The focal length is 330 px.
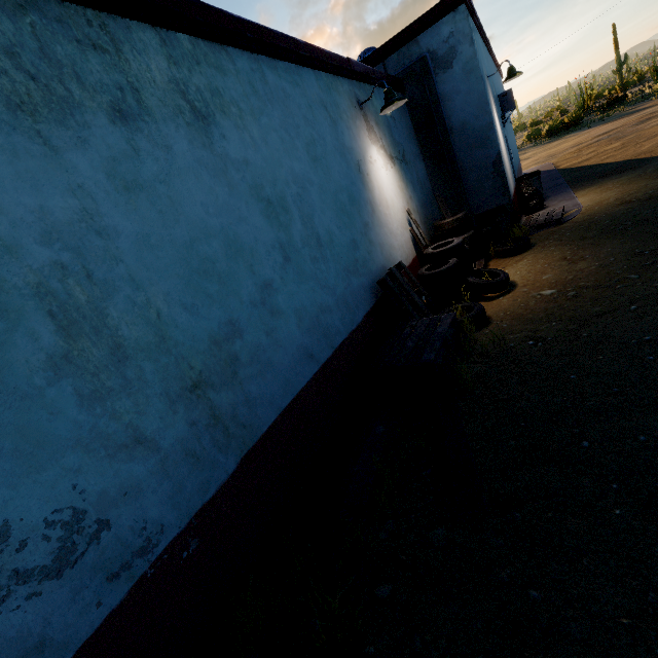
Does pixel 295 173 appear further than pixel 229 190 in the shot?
Yes

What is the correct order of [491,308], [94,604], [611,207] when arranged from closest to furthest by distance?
[94,604] < [491,308] < [611,207]

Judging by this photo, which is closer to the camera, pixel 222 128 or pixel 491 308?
pixel 222 128

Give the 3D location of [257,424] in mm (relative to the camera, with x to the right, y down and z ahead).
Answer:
(-584, 777, 2689)

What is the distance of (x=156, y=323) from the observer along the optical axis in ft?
7.13

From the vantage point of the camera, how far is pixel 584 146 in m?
17.7

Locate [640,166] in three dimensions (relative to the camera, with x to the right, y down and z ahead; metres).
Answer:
(8.66, -4.54, 9.16)

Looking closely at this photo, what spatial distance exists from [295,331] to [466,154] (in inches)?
276

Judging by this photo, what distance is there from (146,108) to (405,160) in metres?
5.83

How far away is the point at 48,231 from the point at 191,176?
114 cm

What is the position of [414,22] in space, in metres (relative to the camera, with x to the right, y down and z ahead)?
(1.81, -6.48, 6.95)

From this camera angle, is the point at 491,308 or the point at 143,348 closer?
the point at 143,348

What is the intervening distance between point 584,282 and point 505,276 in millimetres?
1049

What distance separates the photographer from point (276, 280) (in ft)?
10.4

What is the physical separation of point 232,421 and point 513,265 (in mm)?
5843

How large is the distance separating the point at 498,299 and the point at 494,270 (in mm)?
691

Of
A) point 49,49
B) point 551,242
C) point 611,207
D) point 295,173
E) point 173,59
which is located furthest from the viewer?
point 611,207

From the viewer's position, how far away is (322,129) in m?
4.38

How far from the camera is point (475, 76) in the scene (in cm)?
698

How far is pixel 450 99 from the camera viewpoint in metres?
7.35

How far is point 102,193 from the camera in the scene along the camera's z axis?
80.3 inches

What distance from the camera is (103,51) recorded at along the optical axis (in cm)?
220

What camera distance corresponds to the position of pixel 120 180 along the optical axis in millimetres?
2143
